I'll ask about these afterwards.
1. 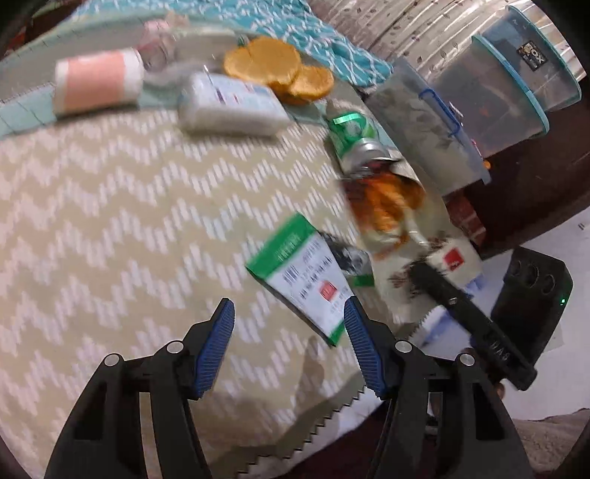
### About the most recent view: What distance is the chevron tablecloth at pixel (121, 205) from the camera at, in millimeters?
118 millimeters.

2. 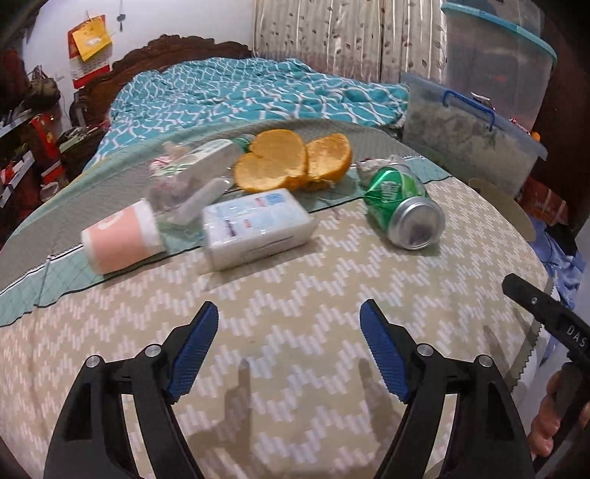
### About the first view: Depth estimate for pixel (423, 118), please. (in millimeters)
540 millimeters.

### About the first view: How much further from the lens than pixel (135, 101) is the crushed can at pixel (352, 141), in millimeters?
99 millimeters.

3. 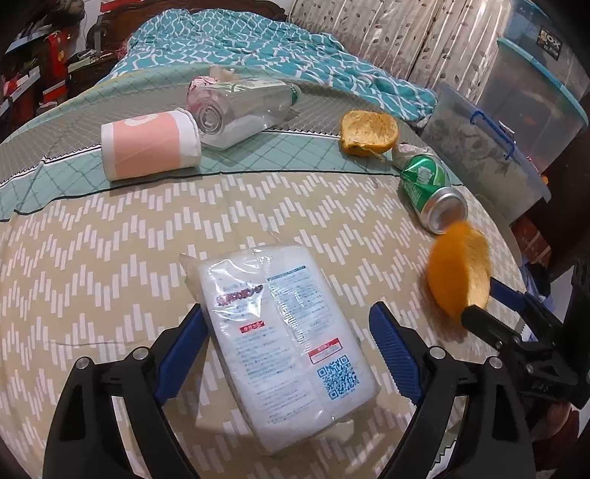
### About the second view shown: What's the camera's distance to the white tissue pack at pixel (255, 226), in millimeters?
196 millimeters.

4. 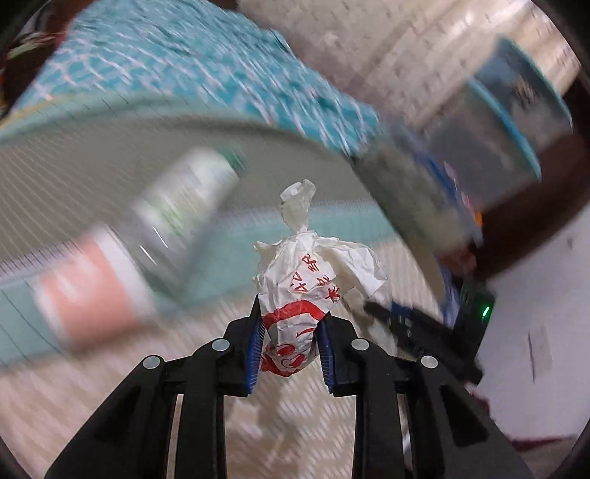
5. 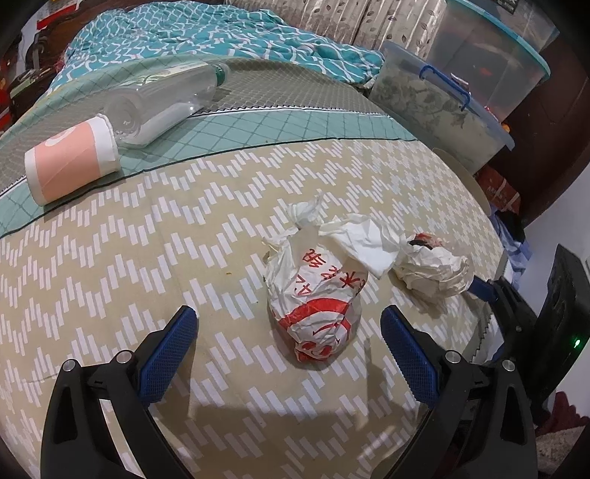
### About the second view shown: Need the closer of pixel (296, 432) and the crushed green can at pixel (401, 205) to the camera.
Pixel (296, 432).

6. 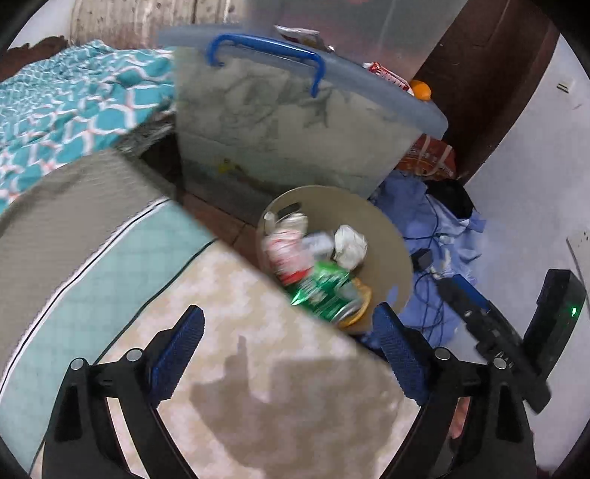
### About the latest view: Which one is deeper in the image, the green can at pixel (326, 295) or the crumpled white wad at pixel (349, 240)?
The crumpled white wad.

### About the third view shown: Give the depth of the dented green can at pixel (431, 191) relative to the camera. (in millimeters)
213 millimeters.

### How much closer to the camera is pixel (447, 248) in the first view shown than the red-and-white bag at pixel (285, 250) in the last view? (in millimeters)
113 millimeters.

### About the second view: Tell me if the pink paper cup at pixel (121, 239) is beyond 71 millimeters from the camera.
Yes.

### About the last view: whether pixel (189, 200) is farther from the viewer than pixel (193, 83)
Yes.

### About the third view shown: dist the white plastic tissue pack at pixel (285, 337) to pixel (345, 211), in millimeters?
147 millimeters.

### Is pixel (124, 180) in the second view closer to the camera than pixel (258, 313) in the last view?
No.

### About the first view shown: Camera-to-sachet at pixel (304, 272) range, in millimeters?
176 millimeters.

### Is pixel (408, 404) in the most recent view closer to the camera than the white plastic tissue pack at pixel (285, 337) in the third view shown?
No.

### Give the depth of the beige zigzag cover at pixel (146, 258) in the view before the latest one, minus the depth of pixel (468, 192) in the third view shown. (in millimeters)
-260 millimeters.

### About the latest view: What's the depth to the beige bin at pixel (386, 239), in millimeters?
338 millimeters.

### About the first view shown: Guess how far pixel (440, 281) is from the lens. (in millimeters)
142 millimeters.

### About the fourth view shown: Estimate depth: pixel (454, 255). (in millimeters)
1170 millimeters.

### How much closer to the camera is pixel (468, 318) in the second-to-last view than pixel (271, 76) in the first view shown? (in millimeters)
39 millimeters.

